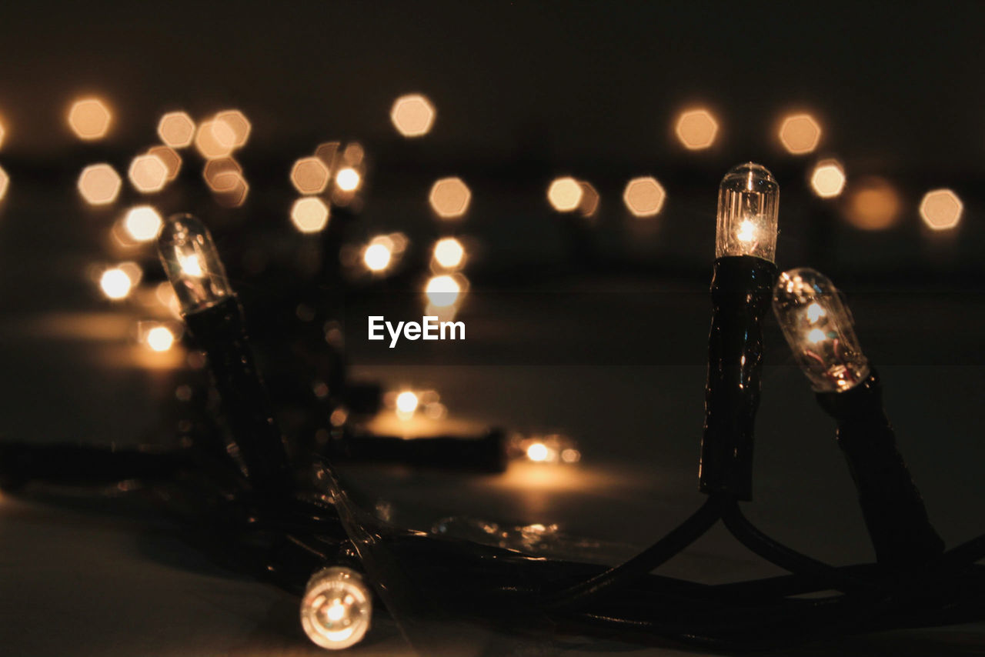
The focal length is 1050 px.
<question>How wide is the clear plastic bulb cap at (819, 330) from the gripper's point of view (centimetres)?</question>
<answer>0.7cm</answer>
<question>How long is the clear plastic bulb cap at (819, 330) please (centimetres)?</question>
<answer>1.3cm</answer>
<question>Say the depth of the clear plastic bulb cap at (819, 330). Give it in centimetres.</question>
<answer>10.3cm</answer>
